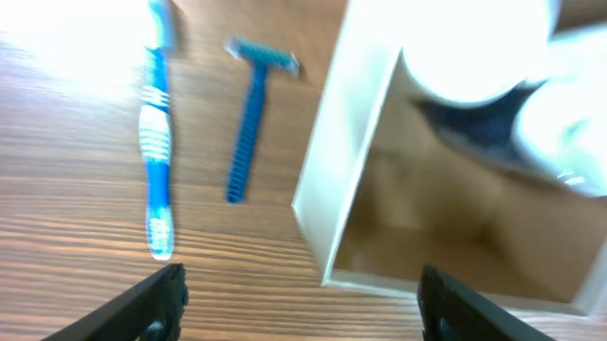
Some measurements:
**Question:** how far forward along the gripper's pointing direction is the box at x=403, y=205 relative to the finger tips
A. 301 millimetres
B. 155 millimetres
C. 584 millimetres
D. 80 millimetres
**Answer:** B

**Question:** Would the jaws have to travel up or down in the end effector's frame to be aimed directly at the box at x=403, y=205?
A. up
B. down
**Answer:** B

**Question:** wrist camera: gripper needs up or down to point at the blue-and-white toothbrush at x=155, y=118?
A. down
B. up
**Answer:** B

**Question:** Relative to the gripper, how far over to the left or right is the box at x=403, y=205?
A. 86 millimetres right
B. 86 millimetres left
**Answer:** A

